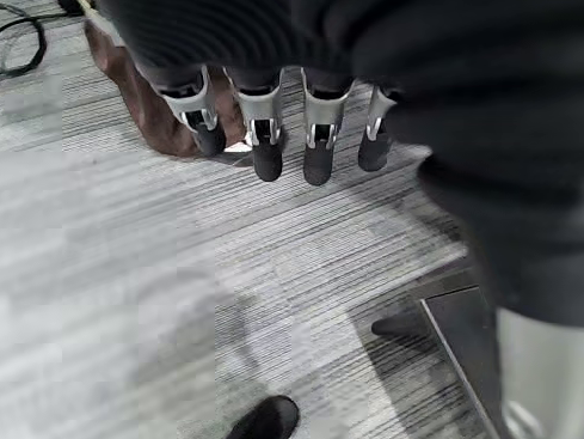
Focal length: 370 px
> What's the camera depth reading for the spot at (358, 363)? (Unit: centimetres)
60.9
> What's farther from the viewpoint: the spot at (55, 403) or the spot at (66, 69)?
spot at (66, 69)
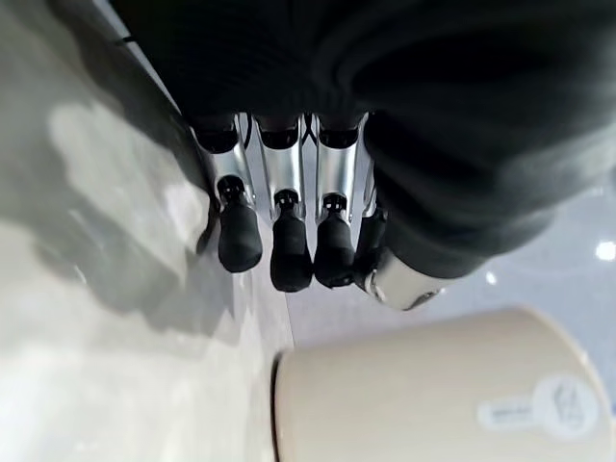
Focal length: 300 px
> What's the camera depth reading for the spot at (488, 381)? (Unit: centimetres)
14.9
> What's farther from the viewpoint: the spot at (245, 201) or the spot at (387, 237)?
spot at (245, 201)
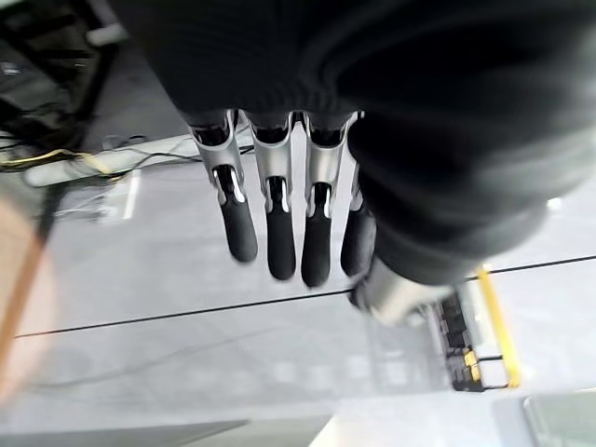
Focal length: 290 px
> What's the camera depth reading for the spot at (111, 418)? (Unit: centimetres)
53.7
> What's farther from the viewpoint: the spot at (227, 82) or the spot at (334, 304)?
spot at (334, 304)
